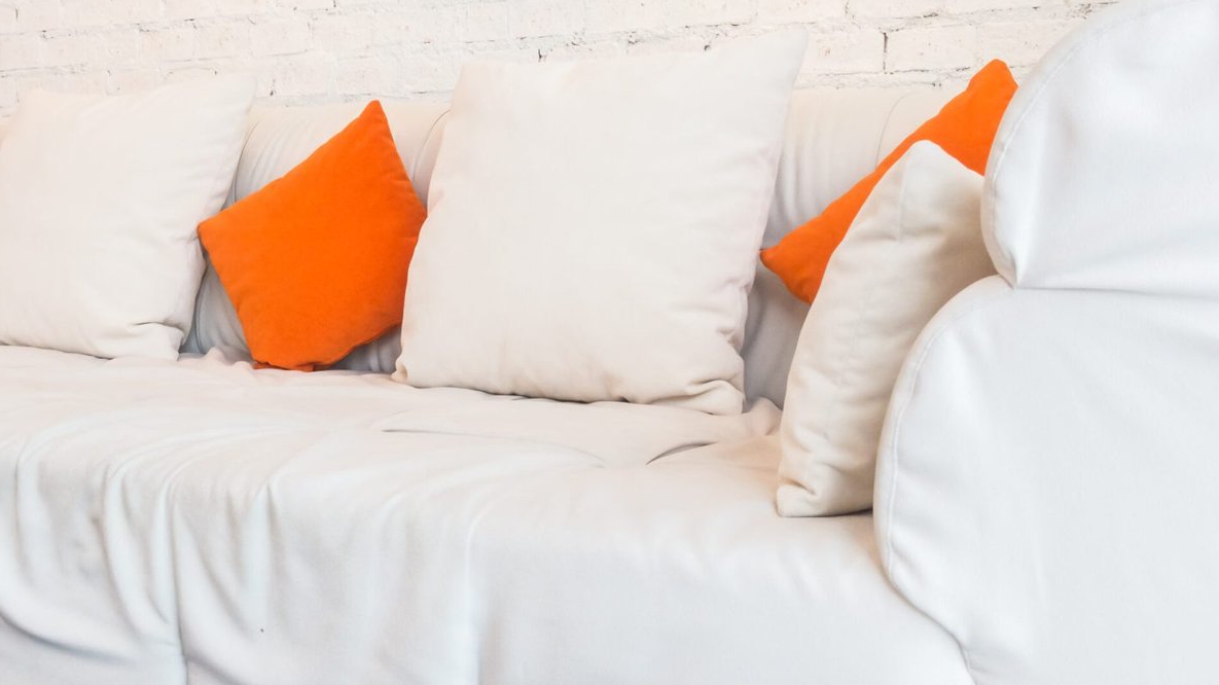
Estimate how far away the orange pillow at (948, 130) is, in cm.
162.4
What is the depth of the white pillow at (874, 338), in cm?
104.4
